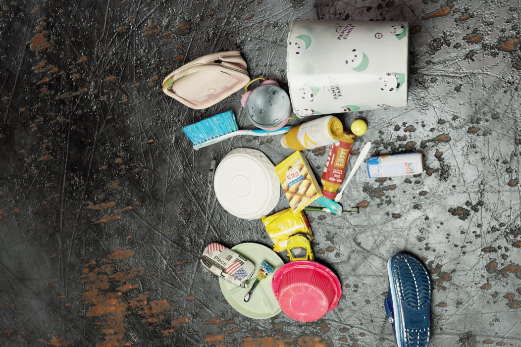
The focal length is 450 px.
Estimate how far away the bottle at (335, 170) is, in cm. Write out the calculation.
Opposite edges: (345, 131), (327, 198)
Physical size ≈ 17.5 cm
Size in pixels = sqrt((345 - 327)^2 + (198 - 131)^2) = 69 px
Depth = focal length * physical size / size in pixels = 450 * 17.5 / 69 = 114.1 cm
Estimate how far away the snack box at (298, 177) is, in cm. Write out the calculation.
Opposite edges: (287, 157), (308, 205)
Physical size ≈ 13.7 cm
Size in pixels = sqrt((308 - 287)^2 + (205 - 157)^2) = 52 px
Depth = focal length * physical size / size in pixels = 450 * 13.7 / 52 = 118.6 cm
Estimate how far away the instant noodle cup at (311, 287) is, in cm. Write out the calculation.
Opposite edges: (272, 290), (341, 290)
Physical size ≈ 18.4 cm
Size in pixels = 341 - 272 = 69 px
Depth = focal length * physical size / size in pixels = 450 * 18.4 / 69 = 120.0 cm
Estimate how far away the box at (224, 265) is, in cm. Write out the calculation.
Opposite edges: (203, 250), (251, 276)
Physical size ≈ 15.5 cm
Size in pixels = sqrt((251 - 203)^2 + (276 - 250)^2) = 55 px
Depth = focal length * physical size / size in pixels = 450 * 15.5 / 55 = 126.8 cm
